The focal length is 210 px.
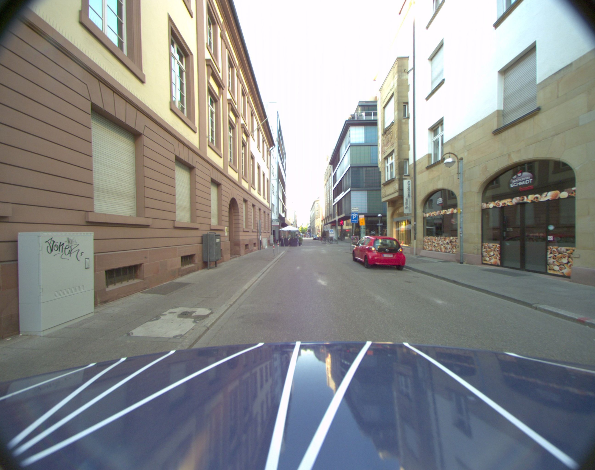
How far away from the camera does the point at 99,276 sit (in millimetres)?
4207

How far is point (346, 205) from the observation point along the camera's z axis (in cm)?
3204

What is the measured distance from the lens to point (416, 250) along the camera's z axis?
1296 cm

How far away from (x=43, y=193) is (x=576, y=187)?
1147cm

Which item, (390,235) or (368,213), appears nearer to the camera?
(390,235)

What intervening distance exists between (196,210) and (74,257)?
193 inches

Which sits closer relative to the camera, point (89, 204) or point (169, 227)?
point (89, 204)

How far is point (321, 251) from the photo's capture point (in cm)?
1901

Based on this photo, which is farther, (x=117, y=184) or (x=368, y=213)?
(x=368, y=213)

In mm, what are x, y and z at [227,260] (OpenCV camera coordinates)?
(-3883, 1261, 11348)

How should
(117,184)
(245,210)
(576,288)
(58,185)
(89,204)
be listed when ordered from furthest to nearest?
1. (245,210)
2. (576,288)
3. (117,184)
4. (89,204)
5. (58,185)

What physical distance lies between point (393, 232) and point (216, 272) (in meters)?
13.9

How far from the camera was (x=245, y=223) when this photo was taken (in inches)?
635

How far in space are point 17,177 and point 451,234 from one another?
16.4 meters

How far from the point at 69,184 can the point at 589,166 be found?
450 inches

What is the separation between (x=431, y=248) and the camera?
39.1 ft

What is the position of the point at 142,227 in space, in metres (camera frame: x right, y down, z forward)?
(-4.00, -0.24, 5.35)

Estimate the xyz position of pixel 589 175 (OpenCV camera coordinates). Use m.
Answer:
(7.21, -1.54, 5.19)

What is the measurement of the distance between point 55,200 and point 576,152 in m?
11.6

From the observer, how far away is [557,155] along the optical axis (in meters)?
5.82

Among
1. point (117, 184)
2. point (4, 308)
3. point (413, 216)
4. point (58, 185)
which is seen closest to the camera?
point (4, 308)

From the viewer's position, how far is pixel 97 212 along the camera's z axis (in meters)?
4.48

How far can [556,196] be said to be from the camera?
237 inches
